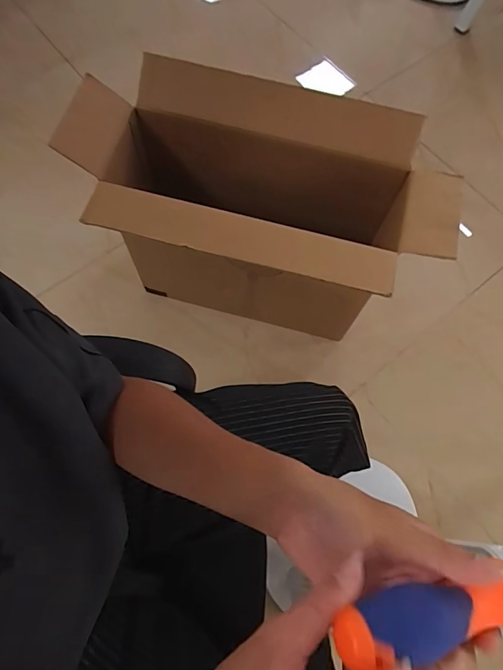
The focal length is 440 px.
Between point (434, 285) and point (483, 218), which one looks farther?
point (483, 218)

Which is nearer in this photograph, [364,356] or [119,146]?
[119,146]

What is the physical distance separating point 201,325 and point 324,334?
0.372 metres

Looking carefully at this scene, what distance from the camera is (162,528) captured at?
593 mm

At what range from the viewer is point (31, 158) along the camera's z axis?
142.5 cm

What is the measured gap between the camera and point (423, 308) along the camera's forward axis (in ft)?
4.366

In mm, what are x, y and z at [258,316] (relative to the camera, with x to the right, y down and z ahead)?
(21, -54, 1288)

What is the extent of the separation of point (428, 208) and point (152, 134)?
61.0 centimetres

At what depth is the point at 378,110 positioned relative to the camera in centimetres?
91.1

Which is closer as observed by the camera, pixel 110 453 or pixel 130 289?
pixel 110 453

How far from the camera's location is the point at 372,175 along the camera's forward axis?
0.937 meters

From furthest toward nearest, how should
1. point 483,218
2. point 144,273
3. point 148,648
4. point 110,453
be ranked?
1. point 483,218
2. point 144,273
3. point 148,648
4. point 110,453

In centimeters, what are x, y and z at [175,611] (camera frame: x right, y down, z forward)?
(-9.0, 32.7, 51.5)

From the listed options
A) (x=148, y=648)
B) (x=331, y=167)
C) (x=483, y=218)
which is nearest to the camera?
(x=148, y=648)

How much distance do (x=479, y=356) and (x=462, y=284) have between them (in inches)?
9.14

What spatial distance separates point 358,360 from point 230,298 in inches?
16.83

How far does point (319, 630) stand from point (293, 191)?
923mm

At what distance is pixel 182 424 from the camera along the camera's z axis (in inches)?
14.32

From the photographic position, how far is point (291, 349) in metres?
1.321

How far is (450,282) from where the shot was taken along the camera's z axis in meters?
1.348

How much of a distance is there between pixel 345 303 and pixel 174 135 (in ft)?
1.824

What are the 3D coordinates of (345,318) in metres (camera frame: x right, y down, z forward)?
(0.253, -0.044, 1.170)

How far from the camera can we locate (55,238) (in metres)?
1.390
